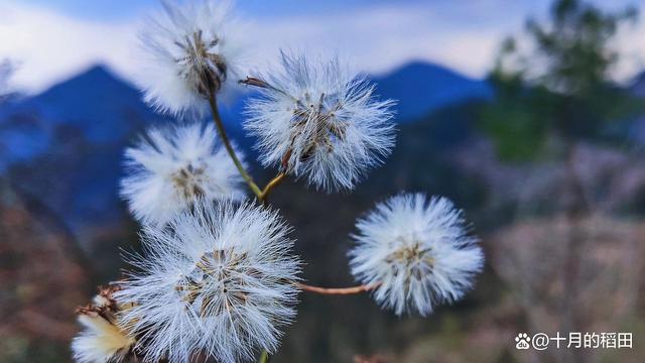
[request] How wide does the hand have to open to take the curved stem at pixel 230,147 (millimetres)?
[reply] 1 mm
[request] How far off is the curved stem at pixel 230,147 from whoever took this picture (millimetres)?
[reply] 124 mm
